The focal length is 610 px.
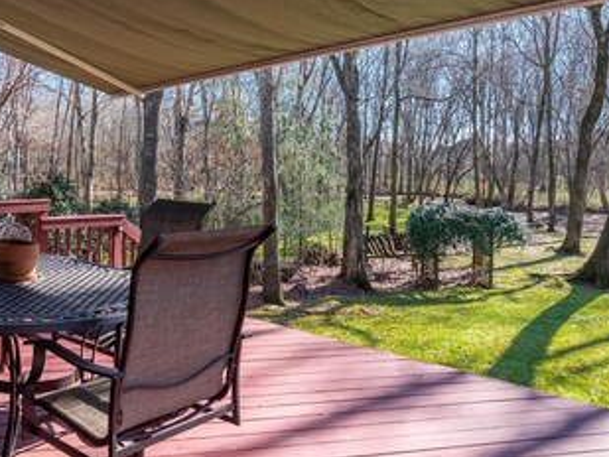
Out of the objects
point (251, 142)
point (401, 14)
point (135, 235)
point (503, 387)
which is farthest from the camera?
point (251, 142)

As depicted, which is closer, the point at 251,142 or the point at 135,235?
the point at 135,235

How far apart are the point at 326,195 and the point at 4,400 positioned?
8.70 meters

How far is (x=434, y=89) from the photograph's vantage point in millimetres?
20006

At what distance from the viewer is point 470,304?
8.97m

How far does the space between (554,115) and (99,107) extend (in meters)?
14.6

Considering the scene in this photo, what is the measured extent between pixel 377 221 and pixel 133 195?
7.20 m

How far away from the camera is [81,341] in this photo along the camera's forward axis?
290 centimetres

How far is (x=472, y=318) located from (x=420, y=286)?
91.8 inches

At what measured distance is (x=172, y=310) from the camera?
1.89 m

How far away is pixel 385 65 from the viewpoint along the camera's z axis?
1545 centimetres

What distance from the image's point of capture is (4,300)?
2.26m

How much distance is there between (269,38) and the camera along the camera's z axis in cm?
332

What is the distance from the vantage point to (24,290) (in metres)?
2.44

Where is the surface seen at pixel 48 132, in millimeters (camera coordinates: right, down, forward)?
(-6956, -2597, 15884)

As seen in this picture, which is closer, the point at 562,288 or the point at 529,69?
the point at 562,288

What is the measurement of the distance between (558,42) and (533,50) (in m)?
0.76

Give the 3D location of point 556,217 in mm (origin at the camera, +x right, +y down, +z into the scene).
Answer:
(7708, -420, 19694)

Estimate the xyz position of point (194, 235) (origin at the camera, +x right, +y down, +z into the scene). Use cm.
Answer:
(-32, 2, 177)

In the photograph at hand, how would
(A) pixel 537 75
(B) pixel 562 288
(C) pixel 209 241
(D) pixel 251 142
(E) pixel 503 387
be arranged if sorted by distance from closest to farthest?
(C) pixel 209 241 < (E) pixel 503 387 < (B) pixel 562 288 < (D) pixel 251 142 < (A) pixel 537 75

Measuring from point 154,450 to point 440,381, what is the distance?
1866 mm

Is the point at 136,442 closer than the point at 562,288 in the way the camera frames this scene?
Yes

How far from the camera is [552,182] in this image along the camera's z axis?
1716 centimetres
